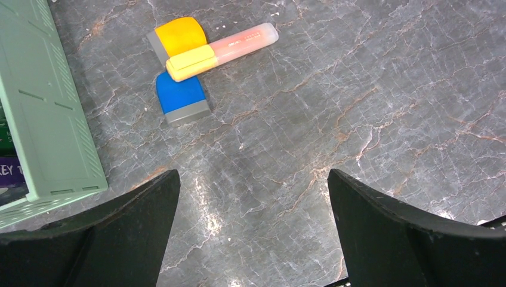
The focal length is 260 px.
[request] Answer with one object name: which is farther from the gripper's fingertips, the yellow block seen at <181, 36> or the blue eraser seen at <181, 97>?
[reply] yellow block
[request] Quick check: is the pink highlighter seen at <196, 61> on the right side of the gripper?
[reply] No
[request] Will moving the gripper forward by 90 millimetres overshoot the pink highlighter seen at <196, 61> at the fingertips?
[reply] No
